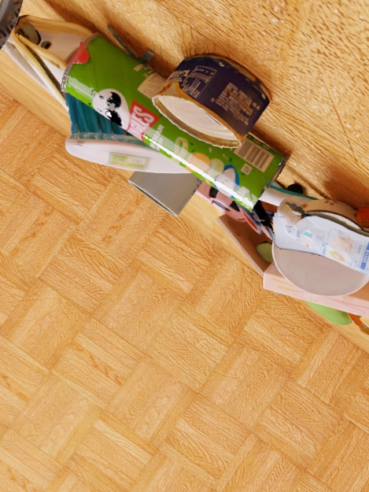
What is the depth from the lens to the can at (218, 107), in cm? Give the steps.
Edge pixels: (173, 70), (252, 129)
Physical size parallel to the image plane ~ 8.8 cm
Size in the image = sqrt((252 - 173)**2 + (129 - 70)**2) = 99 px
Focal length ~ 720 px
Depth = focal length * physical size / size in the image = 720 * 8.8 / 99 = 64.0 cm
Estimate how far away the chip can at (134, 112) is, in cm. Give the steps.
Edge pixels: (75, 50), (271, 182)
Physical size parallel to the image plane ~ 24.3 cm
Size in the image = sqrt((271 - 75)**2 + (182 - 50)**2) = 236 px
Depth = focal length * physical size / size in the image = 720 * 24.3 / 236 = 74.1 cm
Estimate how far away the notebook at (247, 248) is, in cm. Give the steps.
Edge pixels: (223, 214), (267, 270)
Physical size parallel to the image plane ~ 11.4 cm
Size in the image = sqrt((267 - 223)**2 + (270 - 214)**2) = 71 px
Depth = focal length * physical size / size in the image = 720 * 11.4 / 71 = 115.6 cm
